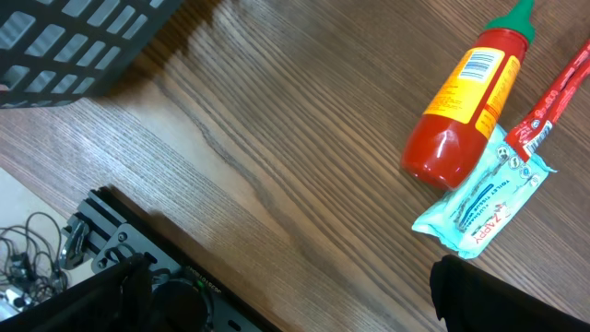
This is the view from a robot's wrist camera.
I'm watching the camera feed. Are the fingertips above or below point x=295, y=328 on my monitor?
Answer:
Above.
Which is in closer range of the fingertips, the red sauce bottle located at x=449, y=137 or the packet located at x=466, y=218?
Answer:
The red sauce bottle.
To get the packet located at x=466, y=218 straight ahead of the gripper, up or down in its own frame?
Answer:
Down.
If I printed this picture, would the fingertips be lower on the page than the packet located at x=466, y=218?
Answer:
Yes.
